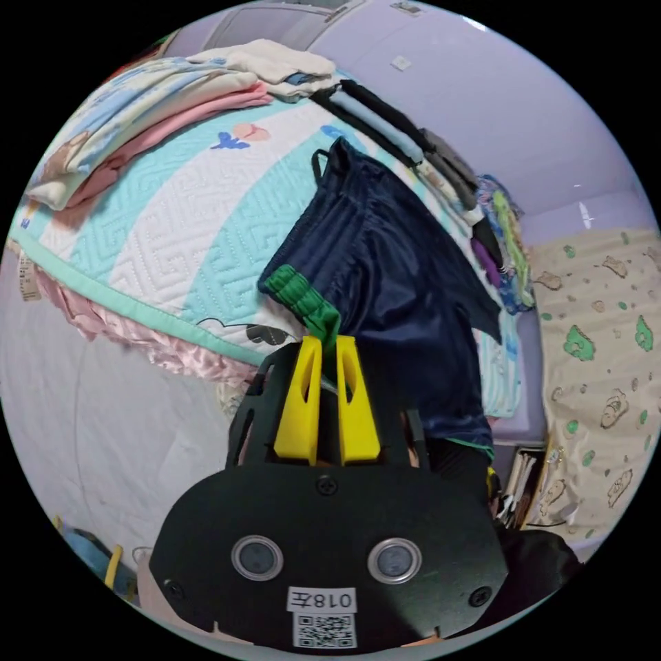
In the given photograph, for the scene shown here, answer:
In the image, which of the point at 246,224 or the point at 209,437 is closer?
the point at 246,224

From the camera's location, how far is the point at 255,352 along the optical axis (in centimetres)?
21.4

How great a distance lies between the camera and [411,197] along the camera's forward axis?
368 millimetres

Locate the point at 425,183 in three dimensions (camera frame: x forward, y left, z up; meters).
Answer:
(0.544, -0.349, 0.570)

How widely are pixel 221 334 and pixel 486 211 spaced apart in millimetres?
1770

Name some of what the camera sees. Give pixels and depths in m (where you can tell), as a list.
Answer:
- quilt (180, 214): 0.136 m
- pink bed skirt (172, 340)

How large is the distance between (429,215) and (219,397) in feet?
3.018

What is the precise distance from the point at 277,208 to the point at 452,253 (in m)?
0.530

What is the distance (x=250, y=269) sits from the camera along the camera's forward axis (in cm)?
18.6

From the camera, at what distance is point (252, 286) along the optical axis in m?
0.190

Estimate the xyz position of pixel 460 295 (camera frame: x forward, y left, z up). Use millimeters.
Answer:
(472, -363, 114)

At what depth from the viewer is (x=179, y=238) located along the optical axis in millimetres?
140

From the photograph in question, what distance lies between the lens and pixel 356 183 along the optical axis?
271 millimetres

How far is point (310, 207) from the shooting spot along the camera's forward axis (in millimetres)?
223

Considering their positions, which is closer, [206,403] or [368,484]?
[368,484]

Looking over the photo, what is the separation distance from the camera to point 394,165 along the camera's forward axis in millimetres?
447

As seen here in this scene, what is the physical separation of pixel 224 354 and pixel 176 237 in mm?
137

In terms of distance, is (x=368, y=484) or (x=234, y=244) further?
(x=234, y=244)
